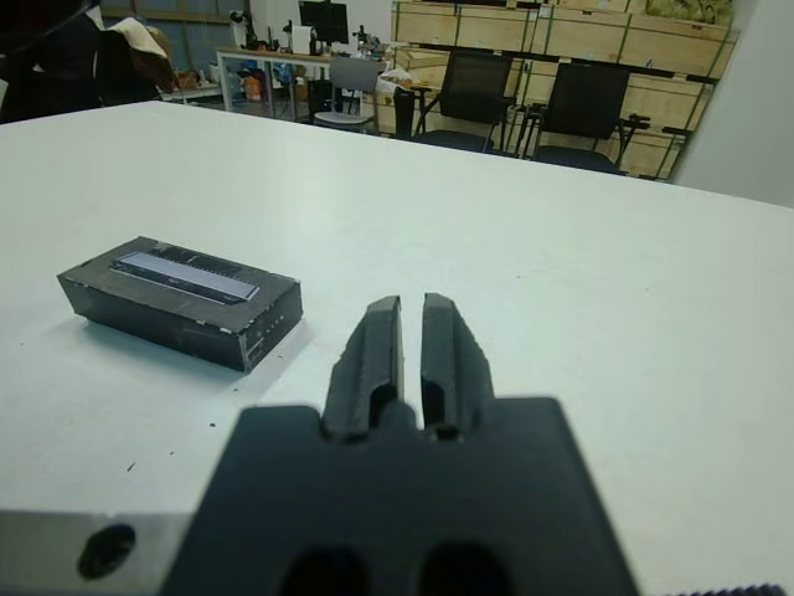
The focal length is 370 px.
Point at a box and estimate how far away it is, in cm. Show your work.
Location: (207, 307)
Endpoints: (72, 269), (288, 331)
Size in the image = √((288 − 72)² + (331 − 269)²) = 225 px
Physical size ≈ 12.6 cm
Distance = focal length × physical size ÷ size in the image = 370 × 12.6 ÷ 225 = 20.7 cm
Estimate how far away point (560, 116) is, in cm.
234.4
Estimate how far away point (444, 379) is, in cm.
7.9
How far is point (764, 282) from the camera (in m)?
0.33
